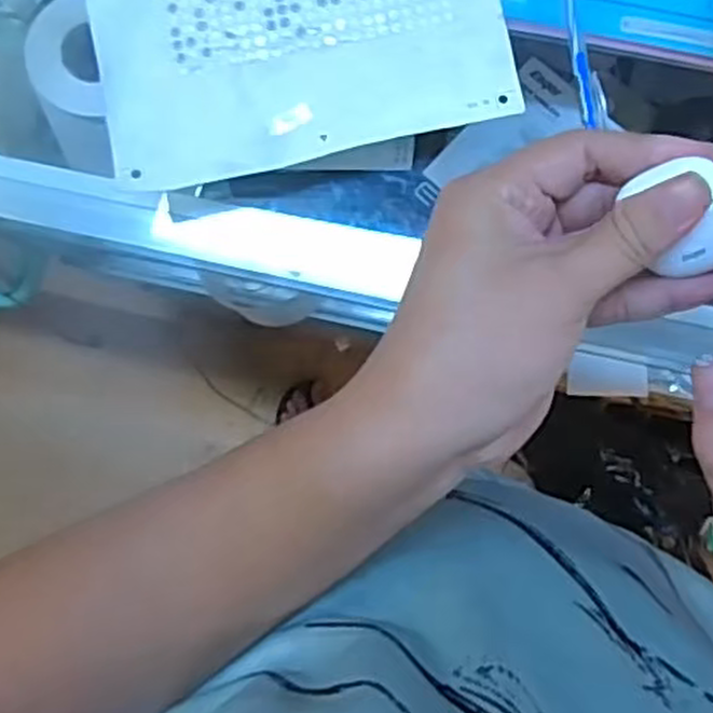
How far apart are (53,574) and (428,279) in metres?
0.183

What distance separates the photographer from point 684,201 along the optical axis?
0.274 m

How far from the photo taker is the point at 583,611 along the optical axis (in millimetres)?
344

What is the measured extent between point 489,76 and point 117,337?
1.241 meters

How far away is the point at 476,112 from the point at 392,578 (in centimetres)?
22.3

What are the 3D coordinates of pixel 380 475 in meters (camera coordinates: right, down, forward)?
(0.009, 0.038, 0.296)

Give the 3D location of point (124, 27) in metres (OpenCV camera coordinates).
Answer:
(-0.118, -0.168, 0.414)

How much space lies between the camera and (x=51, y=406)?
157.0cm

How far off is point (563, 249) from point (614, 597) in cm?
16.2

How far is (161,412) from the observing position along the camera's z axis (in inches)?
62.28

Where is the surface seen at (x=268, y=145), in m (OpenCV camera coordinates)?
(-0.044, -0.108, 0.416)

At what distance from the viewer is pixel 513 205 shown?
0.968 ft

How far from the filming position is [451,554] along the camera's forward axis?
0.363 metres

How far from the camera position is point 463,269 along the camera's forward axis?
28.7 centimetres

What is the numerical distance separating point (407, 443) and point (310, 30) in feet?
0.750

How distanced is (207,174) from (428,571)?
0.215 meters

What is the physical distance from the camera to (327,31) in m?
0.405

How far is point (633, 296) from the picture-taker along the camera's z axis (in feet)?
1.028
